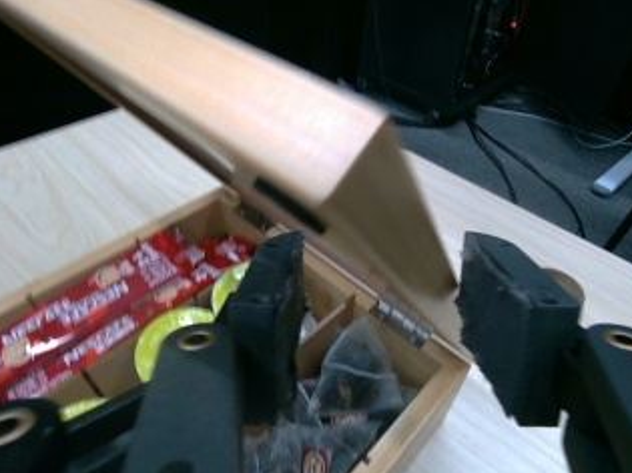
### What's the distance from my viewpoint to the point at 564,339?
7 cm

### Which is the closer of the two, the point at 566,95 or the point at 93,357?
the point at 93,357

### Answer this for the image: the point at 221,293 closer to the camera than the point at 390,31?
yep

